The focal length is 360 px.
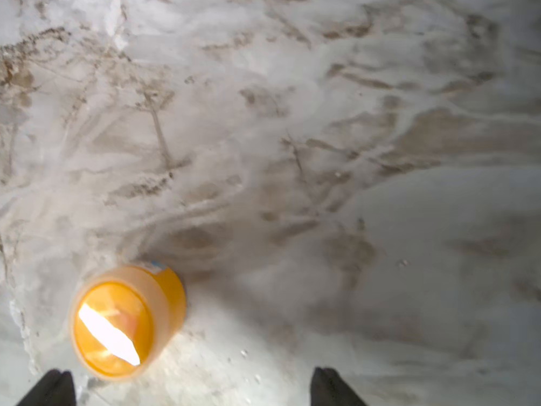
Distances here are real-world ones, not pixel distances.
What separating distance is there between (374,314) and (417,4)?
10.6 cm

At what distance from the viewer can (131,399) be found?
0.148m

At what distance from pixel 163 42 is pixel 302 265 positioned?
103 millimetres

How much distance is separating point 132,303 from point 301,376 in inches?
2.76

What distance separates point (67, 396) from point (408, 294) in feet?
0.377

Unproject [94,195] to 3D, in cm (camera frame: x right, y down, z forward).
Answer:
(-7.8, -0.3, 14.8)

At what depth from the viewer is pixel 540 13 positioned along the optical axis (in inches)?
5.56

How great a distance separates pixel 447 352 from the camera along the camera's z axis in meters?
0.144

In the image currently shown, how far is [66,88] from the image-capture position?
5.82 inches

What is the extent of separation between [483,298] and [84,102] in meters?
0.169

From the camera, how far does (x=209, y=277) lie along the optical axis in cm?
14.6

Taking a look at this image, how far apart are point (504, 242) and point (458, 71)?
0.185 feet

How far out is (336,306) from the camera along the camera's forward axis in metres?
0.145

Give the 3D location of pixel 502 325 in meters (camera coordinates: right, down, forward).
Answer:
(0.074, 0.037, 0.143)

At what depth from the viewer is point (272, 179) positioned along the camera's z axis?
0.145 meters

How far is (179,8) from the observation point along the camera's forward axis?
0.478ft

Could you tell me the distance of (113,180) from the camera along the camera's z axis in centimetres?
14.8

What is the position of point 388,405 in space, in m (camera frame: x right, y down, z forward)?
(0.039, 0.066, 0.145)
